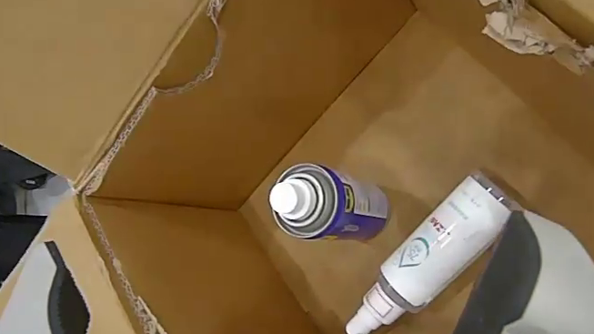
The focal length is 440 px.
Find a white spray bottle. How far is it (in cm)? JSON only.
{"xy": [430, 249], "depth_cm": 27.0}
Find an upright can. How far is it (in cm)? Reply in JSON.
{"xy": [327, 205], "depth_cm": 25.9}
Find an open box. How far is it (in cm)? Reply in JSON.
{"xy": [290, 16], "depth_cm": 26.7}
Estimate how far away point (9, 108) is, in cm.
24.2
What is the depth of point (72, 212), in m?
0.269
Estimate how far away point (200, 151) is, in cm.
31.4
